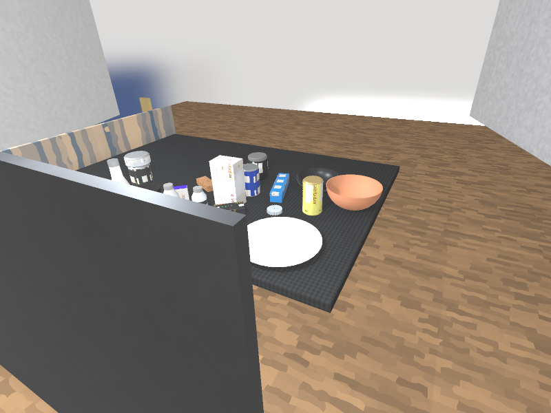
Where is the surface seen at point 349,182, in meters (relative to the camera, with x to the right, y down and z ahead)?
(0.275, -0.091, 1.166)

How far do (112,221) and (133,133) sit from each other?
1562 millimetres

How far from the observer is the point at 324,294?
2.424 ft

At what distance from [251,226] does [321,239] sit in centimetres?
22.2

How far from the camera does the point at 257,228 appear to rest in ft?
3.193

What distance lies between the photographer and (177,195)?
1.017 metres

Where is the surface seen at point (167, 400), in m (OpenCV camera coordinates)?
(-0.181, 0.325, 0.526)

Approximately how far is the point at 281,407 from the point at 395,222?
152.0 cm

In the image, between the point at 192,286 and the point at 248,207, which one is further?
the point at 248,207

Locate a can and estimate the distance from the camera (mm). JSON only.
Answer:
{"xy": [137, 159], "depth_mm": 1081}

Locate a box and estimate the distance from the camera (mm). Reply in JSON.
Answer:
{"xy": [279, 188], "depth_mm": 1161}

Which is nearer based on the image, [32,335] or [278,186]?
[32,335]

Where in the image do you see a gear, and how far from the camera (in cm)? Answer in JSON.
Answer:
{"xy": [274, 210], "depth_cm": 107.2}

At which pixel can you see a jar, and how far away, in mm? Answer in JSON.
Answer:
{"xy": [261, 162], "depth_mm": 1281}

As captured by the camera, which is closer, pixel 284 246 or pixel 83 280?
pixel 83 280

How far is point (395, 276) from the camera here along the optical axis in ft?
5.836

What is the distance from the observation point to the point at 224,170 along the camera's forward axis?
105.3 centimetres

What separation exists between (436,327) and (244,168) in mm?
1160

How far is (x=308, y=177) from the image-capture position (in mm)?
1031

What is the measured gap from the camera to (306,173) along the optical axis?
4.218 ft

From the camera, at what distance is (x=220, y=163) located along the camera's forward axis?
41.18 inches
